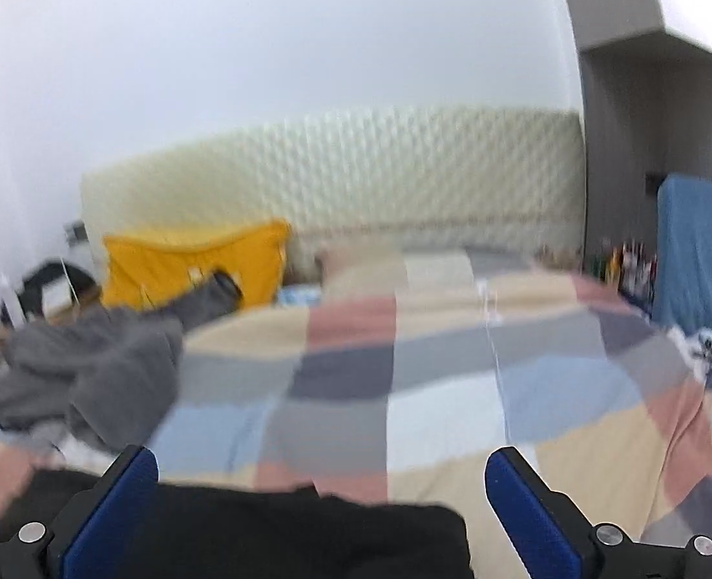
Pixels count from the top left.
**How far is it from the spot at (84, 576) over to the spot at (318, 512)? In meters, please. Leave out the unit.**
0.261

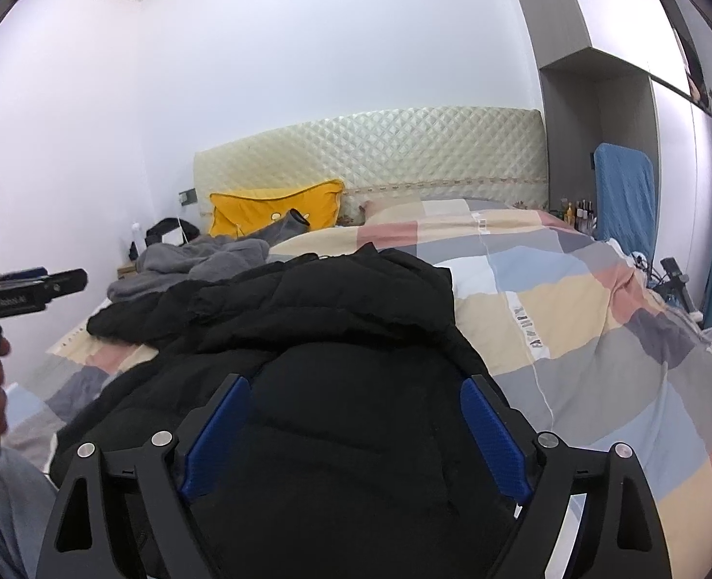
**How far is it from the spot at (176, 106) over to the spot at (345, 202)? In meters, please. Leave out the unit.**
1.211

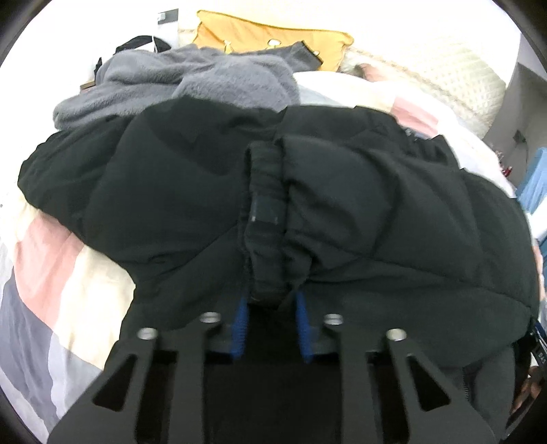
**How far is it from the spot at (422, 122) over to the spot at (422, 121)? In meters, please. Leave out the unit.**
0.009

